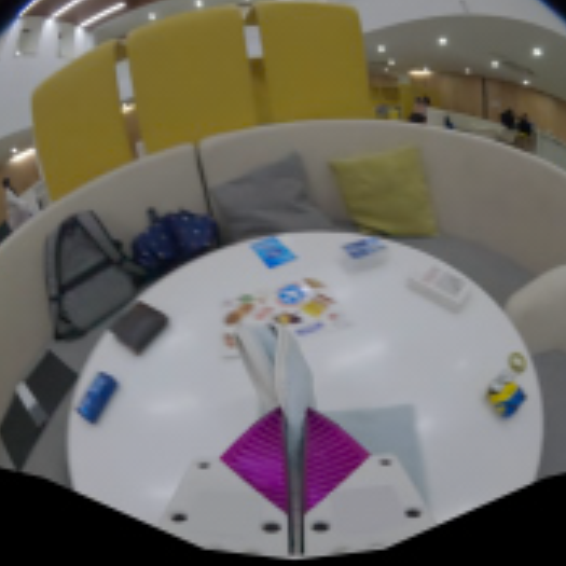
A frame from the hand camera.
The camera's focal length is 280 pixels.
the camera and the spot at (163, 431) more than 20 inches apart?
no

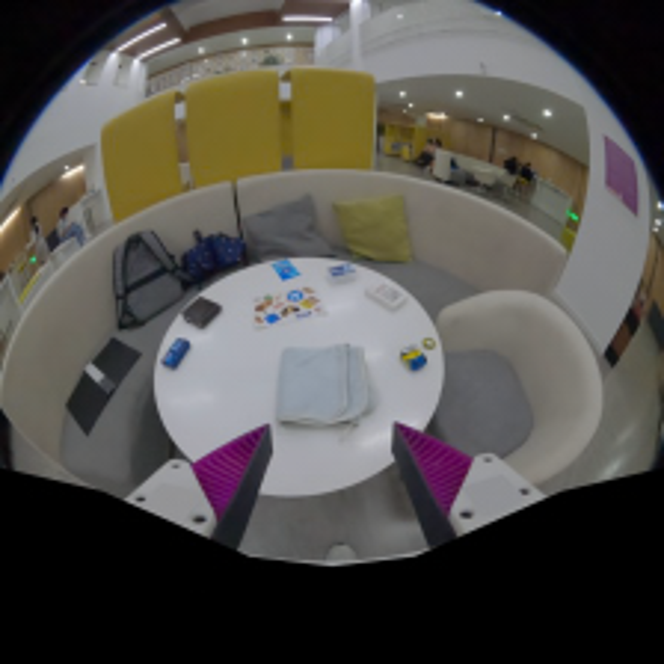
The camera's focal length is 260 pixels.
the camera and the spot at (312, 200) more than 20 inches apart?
yes

